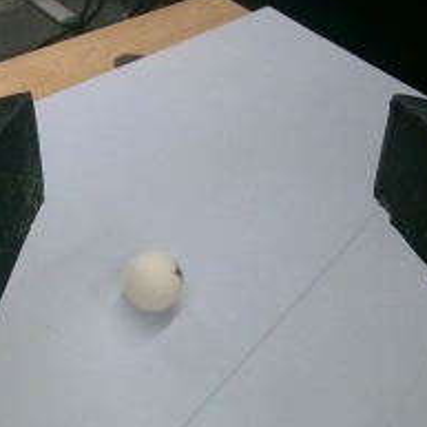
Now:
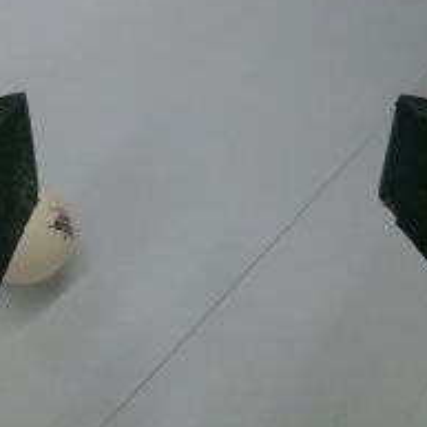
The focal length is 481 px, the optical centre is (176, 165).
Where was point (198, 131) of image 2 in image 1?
[248, 222]
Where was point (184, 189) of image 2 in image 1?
[242, 259]
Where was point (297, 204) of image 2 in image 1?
[317, 270]
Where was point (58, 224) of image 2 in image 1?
[177, 272]
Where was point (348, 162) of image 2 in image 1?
[350, 244]
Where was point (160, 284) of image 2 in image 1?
[233, 317]
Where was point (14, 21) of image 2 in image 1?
[122, 148]
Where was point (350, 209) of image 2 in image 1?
[353, 274]
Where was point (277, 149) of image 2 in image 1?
[301, 234]
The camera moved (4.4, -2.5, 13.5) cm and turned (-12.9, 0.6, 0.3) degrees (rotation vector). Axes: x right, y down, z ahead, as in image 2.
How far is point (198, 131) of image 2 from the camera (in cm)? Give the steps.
In image 1: (248, 222)
Lens distortion: small
With the camera's turn undone = (248, 222) rotated by (12.9, -0.6, -0.3) degrees = (243, 113)
Shift in x = 243 - 198 = 45 px
Pixels from centre = 243 - 176 = 67 px
Depth = (focal length · move right - pixels from centre · move ahead) / shift = (481 · 4.4 - 67 · 13.5) / 45 = (2116.4 - 904.5) / 45 = 1211.9 / 45 = 26.9 cm
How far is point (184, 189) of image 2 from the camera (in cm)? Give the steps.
In image 1: (242, 259)
Lens distortion: small
With the camera's turn undone = (242, 259) rotated by (12.9, -0.6, -0.3) degrees = (236, 149)
Shift in x = 236 - 184 = 52 px
Pixels from centre = 236 - 176 = 60 px
Depth = (focal length · move right - pixels from centre · move ahead) / shift = (481 · 4.4 - 60 · 13.5) / 52 = (2116.4 - 810) / 52 = 1306.4 / 52 = 25.1 cm
